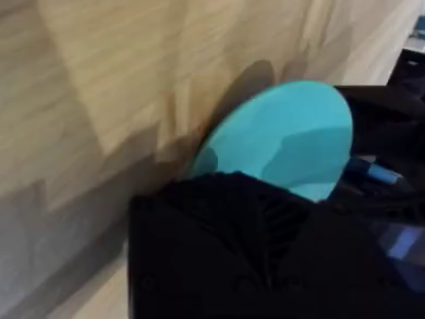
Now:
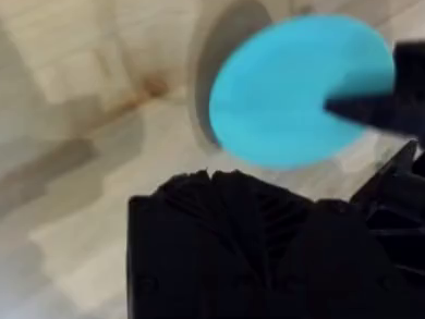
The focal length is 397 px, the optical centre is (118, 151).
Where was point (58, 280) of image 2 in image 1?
out of view
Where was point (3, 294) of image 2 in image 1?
out of view
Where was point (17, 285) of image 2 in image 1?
out of view
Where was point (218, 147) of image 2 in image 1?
hidden
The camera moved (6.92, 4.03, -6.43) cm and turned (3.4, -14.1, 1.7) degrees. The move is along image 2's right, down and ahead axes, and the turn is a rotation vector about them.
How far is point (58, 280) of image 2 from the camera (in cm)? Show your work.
Same point in image 1: out of view, so can't triangulate
Depth by eye ≈ 25.6 cm
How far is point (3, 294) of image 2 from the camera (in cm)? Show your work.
Same point in image 1: out of view, so can't triangulate
Depth by eye ≈ 23.3 cm
